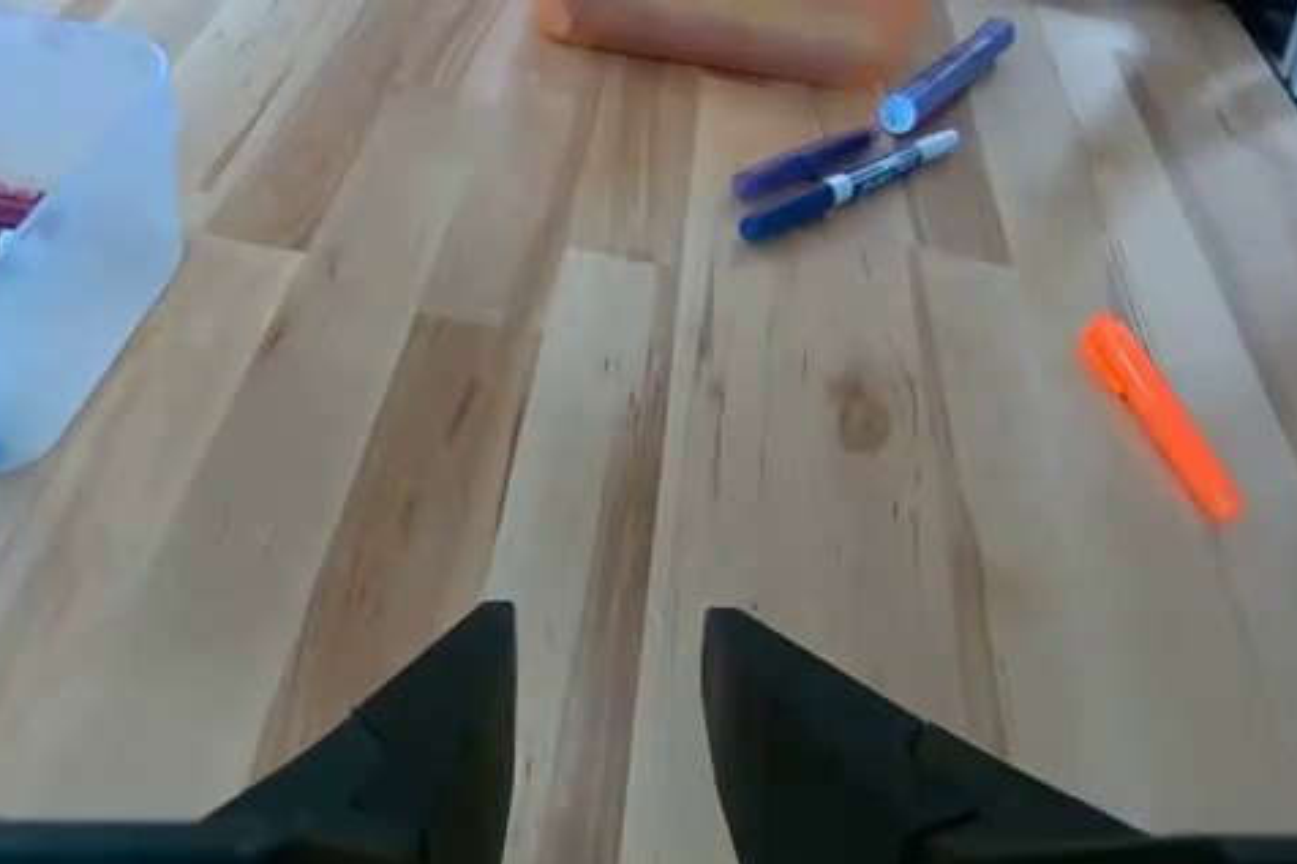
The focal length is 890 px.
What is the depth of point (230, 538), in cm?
23.9
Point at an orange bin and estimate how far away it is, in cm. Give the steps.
Position in the image: (840, 55)
Edge pixels: (581, 43), (908, 43)
Size in pixels = 908 - 581 = 327 px
Physical size: about 15.1 cm
Distance from the camera = focal length * physical size / size in pixels = 890 * 15.1 / 327 = 41.1 cm
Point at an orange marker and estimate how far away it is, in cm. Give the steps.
Position in the image: (1118, 358)
Edge pixels: (1090, 323), (1235, 517)
Size in pixels = sqrt((1235 - 1090)^2 + (517 - 323)^2) = 242 px
Physical size: about 8.4 cm
Distance from the camera = focal length * physical size / size in pixels = 890 * 8.4 / 242 = 30.9 cm
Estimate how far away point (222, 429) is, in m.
0.26
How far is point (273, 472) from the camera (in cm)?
25.4
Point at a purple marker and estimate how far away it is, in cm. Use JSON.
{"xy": [821, 159], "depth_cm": 37.4}
